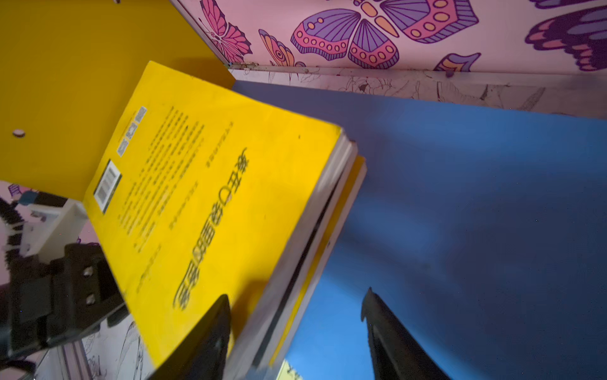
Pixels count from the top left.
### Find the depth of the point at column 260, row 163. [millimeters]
109 mm.

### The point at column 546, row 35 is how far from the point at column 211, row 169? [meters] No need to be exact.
0.38 m.

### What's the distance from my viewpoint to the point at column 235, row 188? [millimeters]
113 mm.

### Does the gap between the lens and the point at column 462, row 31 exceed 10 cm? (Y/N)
Y.

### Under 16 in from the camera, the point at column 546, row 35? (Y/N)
Y.

